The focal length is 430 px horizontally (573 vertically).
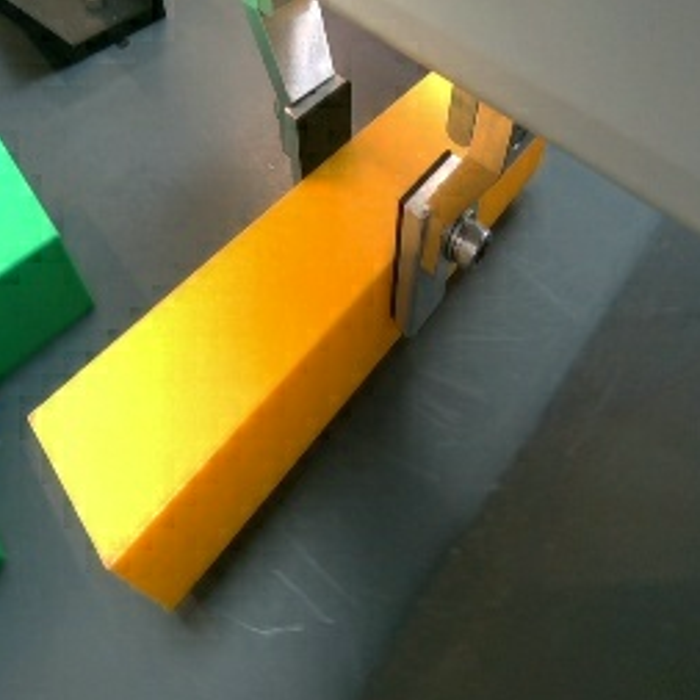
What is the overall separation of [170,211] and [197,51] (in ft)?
0.33

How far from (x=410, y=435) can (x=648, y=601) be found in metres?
0.08

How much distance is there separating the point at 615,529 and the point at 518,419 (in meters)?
0.05

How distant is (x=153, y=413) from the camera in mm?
97

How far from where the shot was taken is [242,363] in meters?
0.10

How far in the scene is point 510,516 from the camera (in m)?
0.12

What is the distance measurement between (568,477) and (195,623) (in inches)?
4.42

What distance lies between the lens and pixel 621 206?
0.677 feet

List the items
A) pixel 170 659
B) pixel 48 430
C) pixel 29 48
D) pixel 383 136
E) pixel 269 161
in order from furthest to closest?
pixel 29 48 > pixel 269 161 > pixel 383 136 > pixel 170 659 > pixel 48 430

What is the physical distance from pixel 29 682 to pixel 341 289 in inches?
4.65

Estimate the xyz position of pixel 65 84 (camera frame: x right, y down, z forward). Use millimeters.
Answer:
(-154, -108, 229)

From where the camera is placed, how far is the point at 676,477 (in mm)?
105

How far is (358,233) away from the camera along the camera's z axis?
4.84 inches

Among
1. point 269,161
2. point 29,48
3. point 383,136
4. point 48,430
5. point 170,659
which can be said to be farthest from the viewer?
point 29,48

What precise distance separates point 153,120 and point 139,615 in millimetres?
180

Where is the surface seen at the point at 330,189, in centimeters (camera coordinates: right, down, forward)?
(-0.6, -3.6, 13.0)

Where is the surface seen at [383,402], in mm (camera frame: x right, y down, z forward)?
(12, 14, 157)

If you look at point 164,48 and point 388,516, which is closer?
point 388,516

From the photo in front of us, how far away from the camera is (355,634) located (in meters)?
0.12

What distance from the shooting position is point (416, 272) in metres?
0.12

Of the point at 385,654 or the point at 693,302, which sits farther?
the point at 693,302

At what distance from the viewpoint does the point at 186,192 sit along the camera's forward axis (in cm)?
19.8
